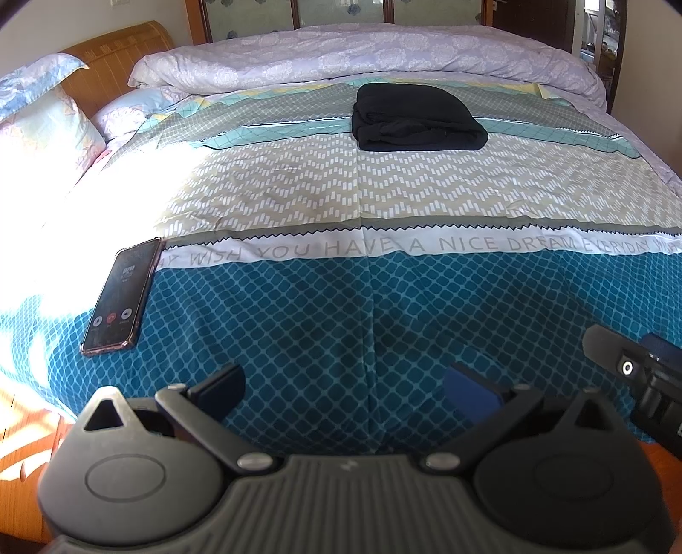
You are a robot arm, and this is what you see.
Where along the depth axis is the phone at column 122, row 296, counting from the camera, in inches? about 11.3 inches
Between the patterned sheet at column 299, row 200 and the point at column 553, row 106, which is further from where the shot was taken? the point at column 553, row 106
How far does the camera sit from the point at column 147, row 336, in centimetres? about 25.4 centimetres
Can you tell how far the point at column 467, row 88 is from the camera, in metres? about 0.689 metres
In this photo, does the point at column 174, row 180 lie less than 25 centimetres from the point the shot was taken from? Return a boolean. false
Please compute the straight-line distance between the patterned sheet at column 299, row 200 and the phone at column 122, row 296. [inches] about 9.5 inches
